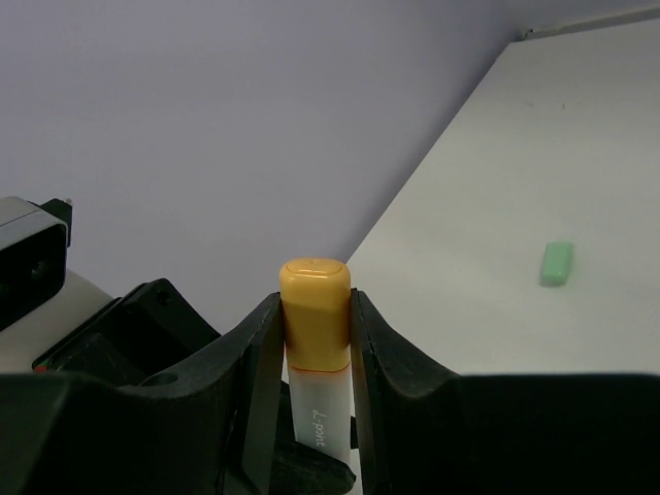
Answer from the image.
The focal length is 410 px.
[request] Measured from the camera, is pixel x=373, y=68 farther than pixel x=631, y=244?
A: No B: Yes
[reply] B: Yes
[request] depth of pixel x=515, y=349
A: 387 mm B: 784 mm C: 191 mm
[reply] A: 387 mm
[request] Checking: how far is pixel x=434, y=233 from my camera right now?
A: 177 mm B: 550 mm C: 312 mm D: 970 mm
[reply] B: 550 mm
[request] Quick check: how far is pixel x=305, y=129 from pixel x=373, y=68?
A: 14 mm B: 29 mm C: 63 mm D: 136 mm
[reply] D: 136 mm
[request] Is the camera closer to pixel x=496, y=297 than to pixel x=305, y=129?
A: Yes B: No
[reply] A: Yes
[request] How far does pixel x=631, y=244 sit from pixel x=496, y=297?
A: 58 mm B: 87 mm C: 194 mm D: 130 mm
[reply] D: 130 mm
